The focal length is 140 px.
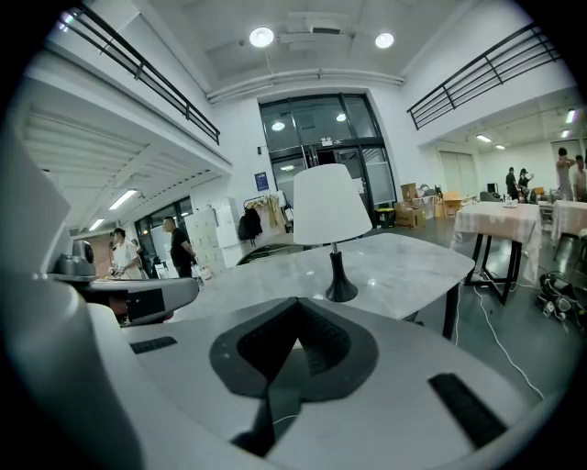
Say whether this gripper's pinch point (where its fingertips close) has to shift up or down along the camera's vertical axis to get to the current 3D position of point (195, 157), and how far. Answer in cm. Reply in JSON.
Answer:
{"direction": "up", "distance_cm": 135.2}

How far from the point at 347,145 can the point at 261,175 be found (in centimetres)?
255.3

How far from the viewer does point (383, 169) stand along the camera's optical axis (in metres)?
3.638

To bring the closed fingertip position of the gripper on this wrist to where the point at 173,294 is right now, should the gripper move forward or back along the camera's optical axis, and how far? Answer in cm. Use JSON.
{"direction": "back", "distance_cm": 2.3}

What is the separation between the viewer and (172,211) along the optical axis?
146.71 inches

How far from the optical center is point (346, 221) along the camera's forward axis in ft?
0.940

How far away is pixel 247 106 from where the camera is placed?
3090 millimetres

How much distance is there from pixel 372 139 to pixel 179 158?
15.998 ft

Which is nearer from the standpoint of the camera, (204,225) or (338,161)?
(204,225)

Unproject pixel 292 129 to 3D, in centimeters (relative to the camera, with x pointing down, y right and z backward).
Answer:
(-292.1, -13.6, -353.0)

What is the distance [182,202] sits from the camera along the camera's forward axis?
371.0cm

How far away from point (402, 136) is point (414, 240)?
4.676 metres

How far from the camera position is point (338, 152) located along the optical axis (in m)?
3.571

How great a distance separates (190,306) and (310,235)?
60.8 cm

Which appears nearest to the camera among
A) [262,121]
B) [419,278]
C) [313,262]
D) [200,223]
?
[419,278]

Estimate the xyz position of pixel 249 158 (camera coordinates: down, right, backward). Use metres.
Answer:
(-1.890, -1.258, -3.311)

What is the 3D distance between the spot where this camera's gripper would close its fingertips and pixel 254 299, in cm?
44.4

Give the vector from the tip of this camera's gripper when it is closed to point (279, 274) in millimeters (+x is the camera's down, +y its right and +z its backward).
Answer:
(163, -79, -552)

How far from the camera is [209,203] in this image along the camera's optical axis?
10.429 feet

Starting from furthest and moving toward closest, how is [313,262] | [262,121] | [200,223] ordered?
[262,121], [200,223], [313,262]

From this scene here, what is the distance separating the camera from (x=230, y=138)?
3214 mm

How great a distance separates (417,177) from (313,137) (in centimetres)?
340.9

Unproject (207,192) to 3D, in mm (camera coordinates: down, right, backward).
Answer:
(-1048, -2471, -3394)

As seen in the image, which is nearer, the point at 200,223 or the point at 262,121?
the point at 200,223

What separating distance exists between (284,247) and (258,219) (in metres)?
1.401

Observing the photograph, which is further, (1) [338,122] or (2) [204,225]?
(1) [338,122]

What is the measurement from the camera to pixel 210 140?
2229 mm
